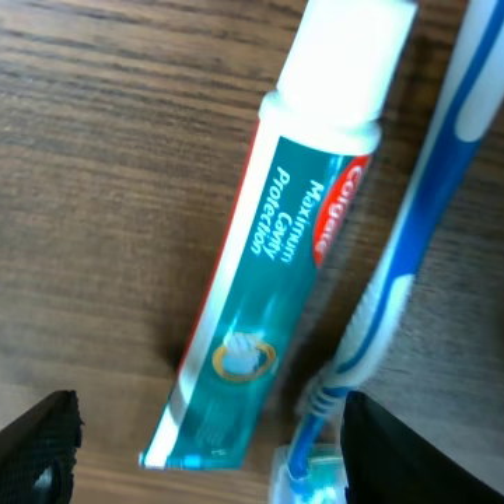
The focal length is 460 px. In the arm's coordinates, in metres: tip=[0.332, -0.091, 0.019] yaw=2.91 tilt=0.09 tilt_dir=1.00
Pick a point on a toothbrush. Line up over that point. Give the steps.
Toothbrush: pixel (501, 21)
Going straight down, the gripper lands at: (211, 362)
Error right in the picture ≈ 0.047 m
Error up in the picture ≈ 0.073 m
Picture right, in the arm's axes = (cos(yaw), sin(yaw)) = (cos(2.91), sin(2.91)) = (-0.973, 0.230)
Picture up, in the arm's axes = (-sin(yaw), cos(yaw)) = (-0.230, -0.973)
Move = error right × picture right + error up × picture up = 0.047 × (-0.973, 0.230) + 0.073 × (-0.230, -0.973) = (-0.063, -0.060) m
Goal = tip + move = (0.332, -0.091) + (-0.063, -0.060) = (0.269, -0.151) m
Length of the move = √((-0.063)² + (-0.060)²) = 0.087 m
Already lined up (within 0.02 m)? 0.087 ≥ 0.02, so no
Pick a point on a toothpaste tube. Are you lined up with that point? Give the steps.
Toothpaste tube: pixel (315, 142)
Going straight down, the gripper lands at: (211, 362)
Error right in the picture ≈ 0.017 m
Error up in the picture ≈ 0.055 m
Picture right, in the arm's axes = (cos(yaw), sin(yaw)) = (cos(2.91), sin(2.91)) = (-0.973, 0.230)
Picture up, in the arm's axes = (-sin(yaw), cos(yaw)) = (-0.230, -0.973)
Move = error right × picture right + error up × picture up = 0.017 × (-0.973, 0.230) + 0.055 × (-0.230, -0.973) = (-0.029, -0.050) m
Goal = tip + move = (0.332, -0.091) + (-0.029, -0.050) = (0.303, -0.141) m
Length of the move = √((-0.029)² + (-0.050)²) = 0.058 m
Lined up (within 0.02 m)? 0.058 ≥ 0.02, so no
